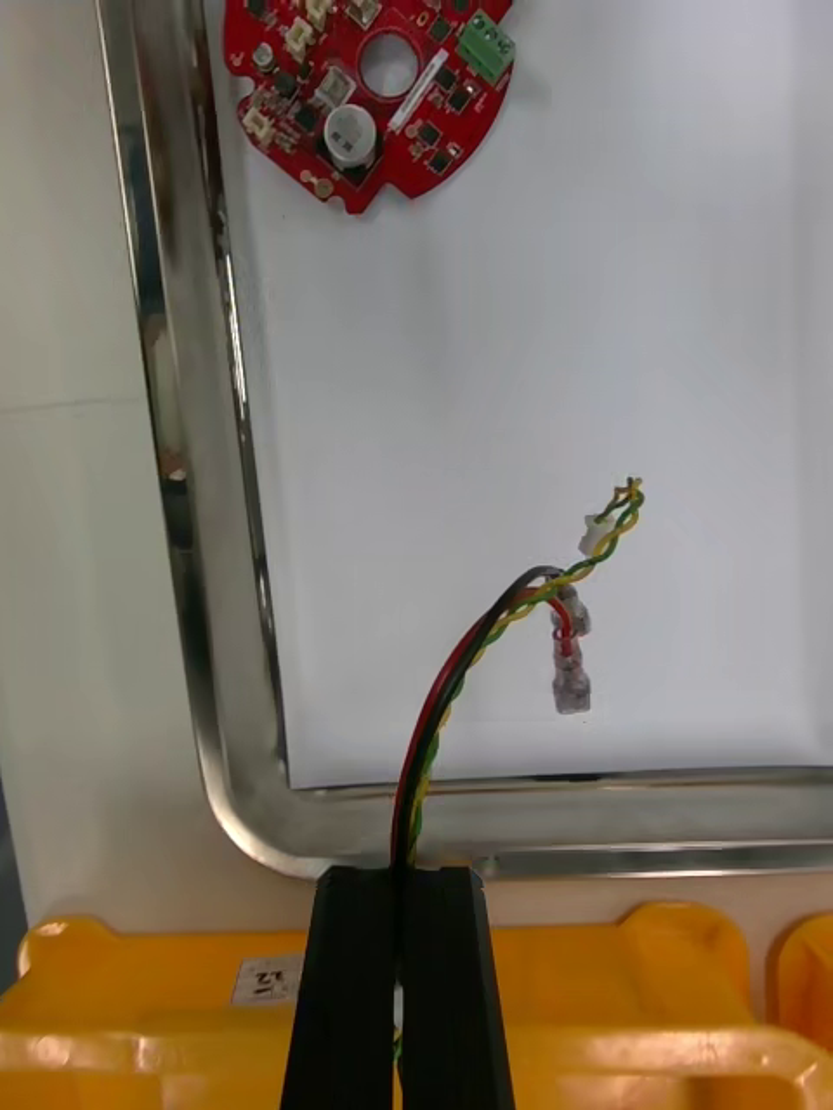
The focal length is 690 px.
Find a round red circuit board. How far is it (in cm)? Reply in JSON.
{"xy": [295, 63], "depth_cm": 21.5}
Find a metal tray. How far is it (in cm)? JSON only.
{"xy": [160, 66], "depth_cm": 21.2}
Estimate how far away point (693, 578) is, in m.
0.236
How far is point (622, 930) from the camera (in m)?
0.256
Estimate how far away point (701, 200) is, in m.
0.218
